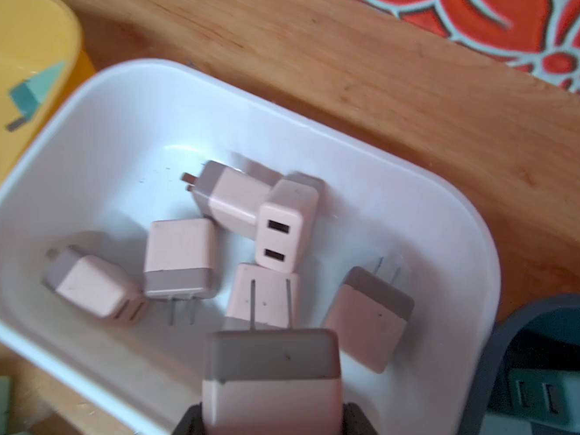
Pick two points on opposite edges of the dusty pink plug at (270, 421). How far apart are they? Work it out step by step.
Physical size ~ 3.8 cm
Edge pixels: (203, 422), (341, 420)
Size in pixels = sqrt((341 - 203)**2 + (422 - 420)**2) = 138 px
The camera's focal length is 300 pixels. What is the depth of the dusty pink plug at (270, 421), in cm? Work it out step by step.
Distance from the camera = focal length * physical size / size in pixels = 300 * 3.8 / 138 = 8.3 cm
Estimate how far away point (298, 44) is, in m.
0.262
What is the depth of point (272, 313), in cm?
16.8
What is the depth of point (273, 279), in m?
0.174
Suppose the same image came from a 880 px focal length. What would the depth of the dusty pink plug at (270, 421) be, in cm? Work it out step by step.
Distance from the camera = focal length * physical size / size in pixels = 880 * 3.8 / 138 = 24.2 cm
